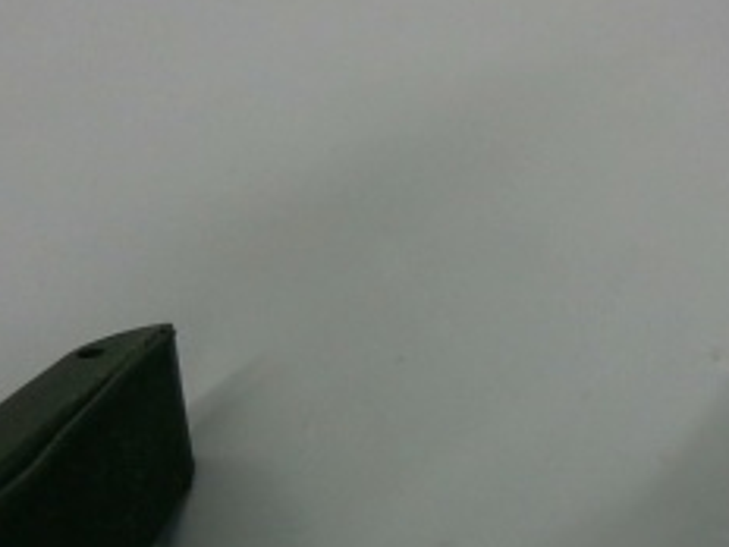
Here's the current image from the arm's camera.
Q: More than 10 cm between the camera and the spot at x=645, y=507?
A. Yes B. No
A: B
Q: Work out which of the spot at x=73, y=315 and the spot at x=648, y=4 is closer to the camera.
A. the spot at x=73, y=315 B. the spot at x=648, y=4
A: A
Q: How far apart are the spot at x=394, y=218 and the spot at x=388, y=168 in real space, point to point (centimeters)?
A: 1.0 cm
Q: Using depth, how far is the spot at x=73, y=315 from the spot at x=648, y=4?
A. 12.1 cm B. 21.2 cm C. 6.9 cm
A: A
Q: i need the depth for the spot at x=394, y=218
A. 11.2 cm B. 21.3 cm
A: A
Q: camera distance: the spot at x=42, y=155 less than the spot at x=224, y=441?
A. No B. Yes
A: A
